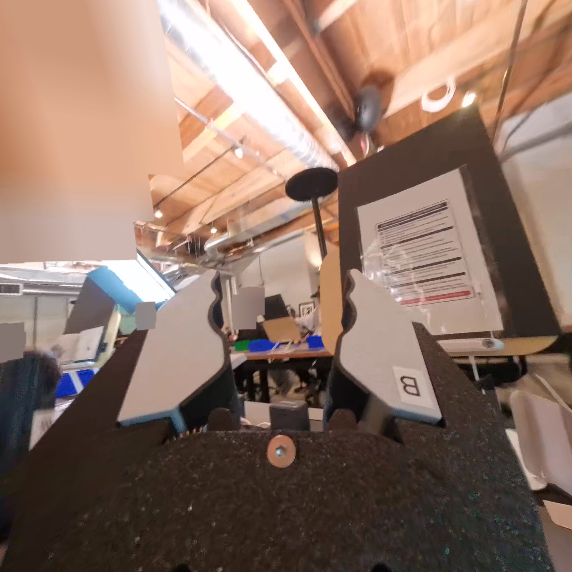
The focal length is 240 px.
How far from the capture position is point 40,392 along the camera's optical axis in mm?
169

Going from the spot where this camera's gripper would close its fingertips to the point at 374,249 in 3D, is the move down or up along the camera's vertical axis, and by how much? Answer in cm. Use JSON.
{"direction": "up", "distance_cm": 6.3}

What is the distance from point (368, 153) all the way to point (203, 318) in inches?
139.98

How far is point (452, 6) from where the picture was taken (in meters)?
2.096

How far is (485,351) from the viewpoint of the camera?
32.6 cm

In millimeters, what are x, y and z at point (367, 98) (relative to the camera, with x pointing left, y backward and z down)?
(-807, -2369, -1851)

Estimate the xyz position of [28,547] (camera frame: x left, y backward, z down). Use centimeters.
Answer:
(4.4, -4.1, 4.5)

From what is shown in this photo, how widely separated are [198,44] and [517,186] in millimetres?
4518

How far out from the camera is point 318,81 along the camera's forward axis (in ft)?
7.423

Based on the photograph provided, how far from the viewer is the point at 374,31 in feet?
7.234

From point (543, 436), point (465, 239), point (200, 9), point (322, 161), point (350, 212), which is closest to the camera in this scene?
point (543, 436)

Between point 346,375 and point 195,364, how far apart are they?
4.5cm

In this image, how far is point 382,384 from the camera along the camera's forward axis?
0.223 feet

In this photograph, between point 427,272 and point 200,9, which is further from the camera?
point 200,9

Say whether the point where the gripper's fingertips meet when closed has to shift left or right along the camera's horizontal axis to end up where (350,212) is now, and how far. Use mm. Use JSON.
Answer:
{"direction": "right", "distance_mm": 145}

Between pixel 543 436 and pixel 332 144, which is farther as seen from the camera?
pixel 332 144

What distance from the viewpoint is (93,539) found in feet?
0.128

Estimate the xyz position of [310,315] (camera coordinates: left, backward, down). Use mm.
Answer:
(-273, -2698, 327)

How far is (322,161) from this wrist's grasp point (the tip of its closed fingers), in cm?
293.7

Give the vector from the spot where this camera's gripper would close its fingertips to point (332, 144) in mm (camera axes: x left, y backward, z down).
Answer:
(-590, -2882, -1771)

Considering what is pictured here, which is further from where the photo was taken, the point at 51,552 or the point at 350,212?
the point at 350,212

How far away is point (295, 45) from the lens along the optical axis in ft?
6.421

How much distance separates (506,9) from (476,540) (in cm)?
378.7

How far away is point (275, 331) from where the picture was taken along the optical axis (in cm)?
221.7

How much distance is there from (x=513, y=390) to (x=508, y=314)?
3003 millimetres

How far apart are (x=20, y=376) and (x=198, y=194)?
477.2cm

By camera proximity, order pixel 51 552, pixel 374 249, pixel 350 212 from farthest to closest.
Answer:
1. pixel 350 212
2. pixel 374 249
3. pixel 51 552
